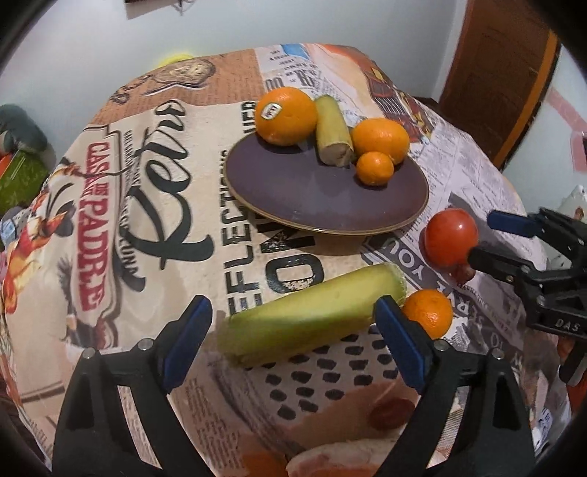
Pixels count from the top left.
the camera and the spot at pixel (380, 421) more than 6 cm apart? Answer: Yes.
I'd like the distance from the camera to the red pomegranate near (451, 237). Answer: That's 14.0 cm.
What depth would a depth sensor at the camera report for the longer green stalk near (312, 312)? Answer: I'd estimate 11.4 cm.
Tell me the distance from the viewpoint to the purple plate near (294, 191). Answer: Roughly 19.2 cm from the viewpoint.
